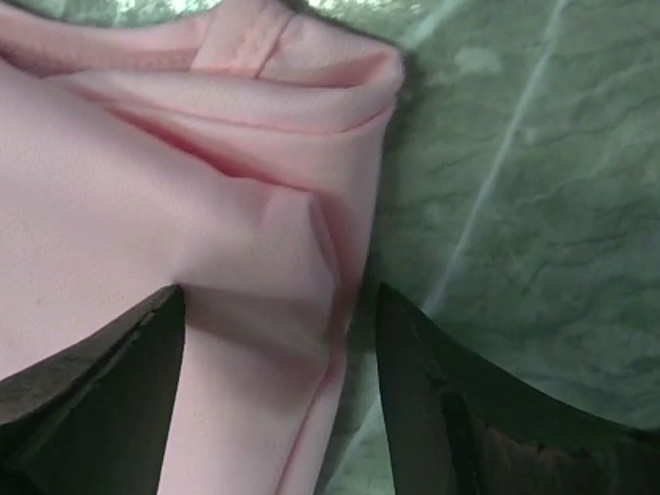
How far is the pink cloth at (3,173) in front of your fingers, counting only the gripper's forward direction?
2.5 cm.
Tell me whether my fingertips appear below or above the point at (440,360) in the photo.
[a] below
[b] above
[b]
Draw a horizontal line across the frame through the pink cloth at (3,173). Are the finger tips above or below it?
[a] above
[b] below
[b]
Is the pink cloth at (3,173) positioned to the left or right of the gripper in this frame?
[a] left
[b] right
[a]
